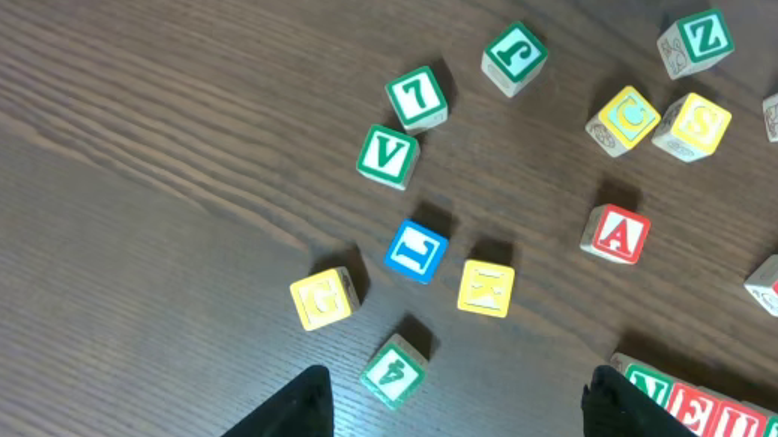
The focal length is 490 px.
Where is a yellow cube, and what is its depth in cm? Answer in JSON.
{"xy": [484, 291], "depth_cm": 29.3}
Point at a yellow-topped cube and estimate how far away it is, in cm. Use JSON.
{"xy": [626, 118], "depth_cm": 29.8}
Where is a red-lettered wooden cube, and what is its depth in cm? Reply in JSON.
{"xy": [617, 229], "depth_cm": 29.5}
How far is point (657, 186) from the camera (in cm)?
32.7
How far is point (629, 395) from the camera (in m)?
0.08
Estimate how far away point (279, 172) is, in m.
0.33
